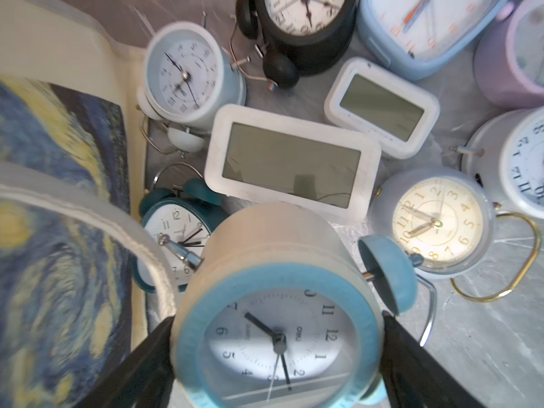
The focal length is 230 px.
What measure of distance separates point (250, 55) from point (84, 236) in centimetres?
20.5

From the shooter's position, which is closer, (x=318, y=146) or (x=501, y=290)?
(x=318, y=146)

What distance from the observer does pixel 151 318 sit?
0.900 ft

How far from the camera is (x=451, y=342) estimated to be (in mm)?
223

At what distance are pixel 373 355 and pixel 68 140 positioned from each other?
192 mm

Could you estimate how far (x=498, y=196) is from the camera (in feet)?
0.579

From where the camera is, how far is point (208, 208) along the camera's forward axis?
8.33 inches

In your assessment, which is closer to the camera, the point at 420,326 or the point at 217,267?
the point at 217,267

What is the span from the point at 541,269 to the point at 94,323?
0.375 meters

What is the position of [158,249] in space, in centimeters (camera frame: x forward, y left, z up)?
(13.9, 6.7, -2.5)

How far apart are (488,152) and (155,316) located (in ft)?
1.191

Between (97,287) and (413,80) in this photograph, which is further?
(413,80)

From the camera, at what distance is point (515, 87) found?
0.172 metres

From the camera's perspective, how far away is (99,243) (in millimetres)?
160

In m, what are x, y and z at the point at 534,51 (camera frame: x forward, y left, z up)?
(0.173, -0.211, 0.114)

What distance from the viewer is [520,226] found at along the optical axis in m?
0.205

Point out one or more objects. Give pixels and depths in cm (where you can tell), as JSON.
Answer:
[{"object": "gold handle", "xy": [538, 239], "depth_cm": 19.0}, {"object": "teal twin-bell clock", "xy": [176, 226], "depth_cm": 21.4}, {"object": "alarm clock", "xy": [277, 338]}, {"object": "large white digital clock", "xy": [292, 162], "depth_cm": 18.9}]

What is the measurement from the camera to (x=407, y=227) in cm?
18.1
